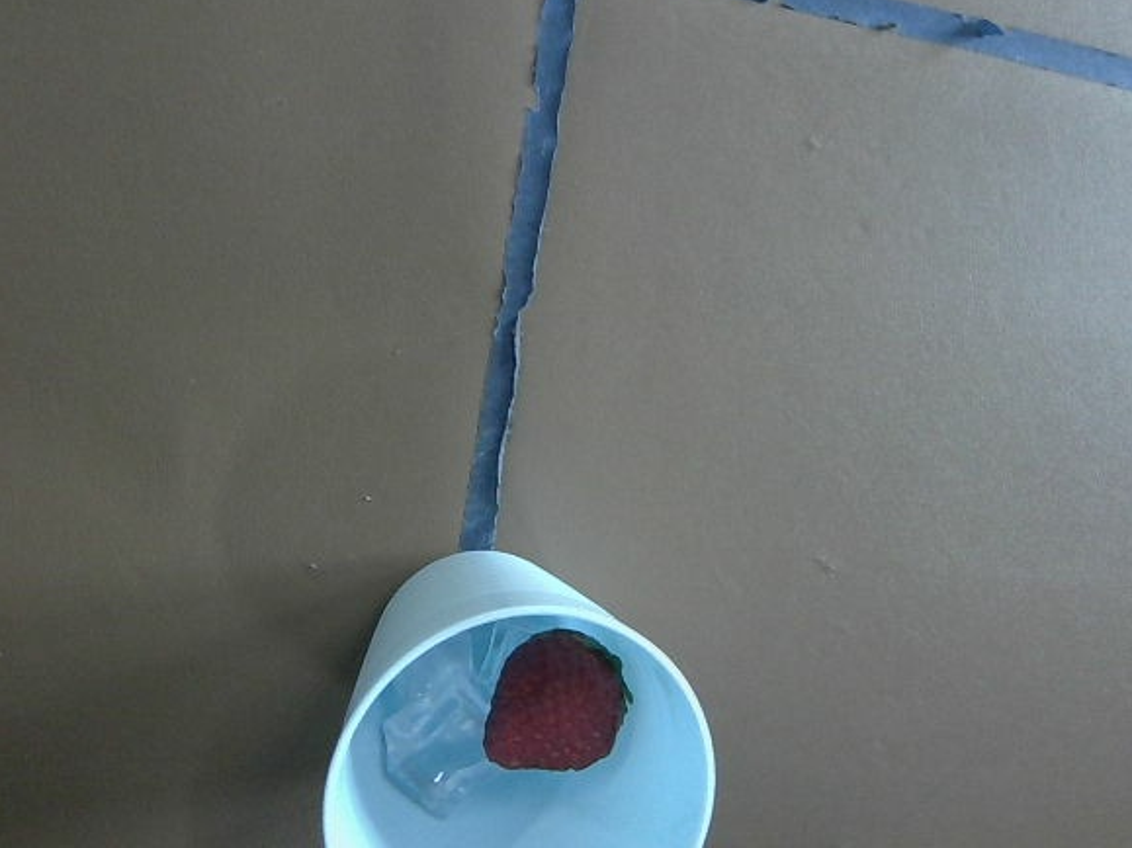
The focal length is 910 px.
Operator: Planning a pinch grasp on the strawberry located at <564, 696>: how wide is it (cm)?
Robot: 3.2 centimeters
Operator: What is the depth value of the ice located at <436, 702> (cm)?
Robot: 24.3 centimeters
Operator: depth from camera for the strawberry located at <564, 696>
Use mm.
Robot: 220 millimeters
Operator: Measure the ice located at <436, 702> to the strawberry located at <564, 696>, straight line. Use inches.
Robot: 1.6 inches
